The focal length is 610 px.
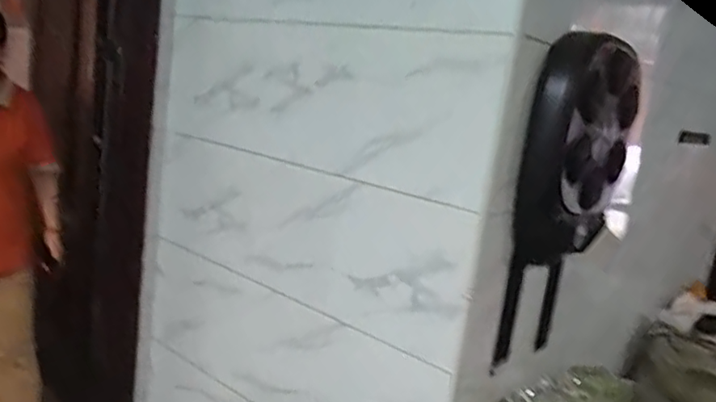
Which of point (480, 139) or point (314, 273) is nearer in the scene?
point (480, 139)

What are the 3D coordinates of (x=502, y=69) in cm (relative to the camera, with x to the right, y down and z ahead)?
(34.4, -31.3, 144.4)

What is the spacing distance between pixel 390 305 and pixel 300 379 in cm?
36.7

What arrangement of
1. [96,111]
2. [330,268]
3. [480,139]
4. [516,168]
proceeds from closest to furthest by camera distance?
1. [516,168]
2. [480,139]
3. [330,268]
4. [96,111]

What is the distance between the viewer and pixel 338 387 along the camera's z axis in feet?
5.538

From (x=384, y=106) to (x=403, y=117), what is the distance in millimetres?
56

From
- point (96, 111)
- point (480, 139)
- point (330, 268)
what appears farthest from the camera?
point (96, 111)

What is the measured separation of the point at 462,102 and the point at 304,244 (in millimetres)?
622

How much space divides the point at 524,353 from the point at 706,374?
1.085 metres

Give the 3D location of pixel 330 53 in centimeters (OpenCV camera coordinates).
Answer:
(-6.3, -34.6, 142.1)

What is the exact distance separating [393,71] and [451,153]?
10.01 inches

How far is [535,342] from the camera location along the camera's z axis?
5.571ft

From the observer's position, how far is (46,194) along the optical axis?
7.465 feet

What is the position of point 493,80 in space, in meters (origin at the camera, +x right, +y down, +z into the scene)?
(0.326, -0.291, 1.460)

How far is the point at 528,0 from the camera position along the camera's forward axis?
139.6 cm

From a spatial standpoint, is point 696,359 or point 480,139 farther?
point 696,359

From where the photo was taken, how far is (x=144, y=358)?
2.204 m

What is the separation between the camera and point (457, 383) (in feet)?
4.710

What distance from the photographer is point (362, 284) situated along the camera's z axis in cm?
163.3

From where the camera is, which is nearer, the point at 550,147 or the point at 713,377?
the point at 550,147

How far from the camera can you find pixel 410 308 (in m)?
1.571

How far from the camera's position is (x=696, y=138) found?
8.330 ft

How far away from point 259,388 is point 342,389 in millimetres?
272
